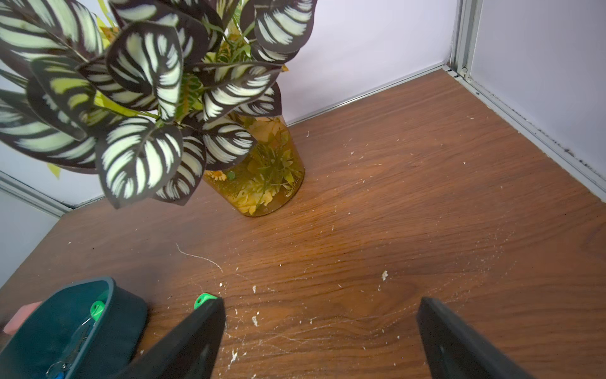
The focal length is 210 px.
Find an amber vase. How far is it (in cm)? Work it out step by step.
Position in the image: (259, 184)
Edge pixels: (238, 210), (280, 116)
Size in pixels = sqrt((280 - 238)^2 + (210 - 116)^2) = 103 px
Physical size: about 15.9 cm
Depth = focal length * physical size / size in pixels = 210 * 15.9 / 103 = 32.4 cm
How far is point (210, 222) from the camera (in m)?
0.407
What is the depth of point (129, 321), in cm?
28.8
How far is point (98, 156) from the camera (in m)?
0.137
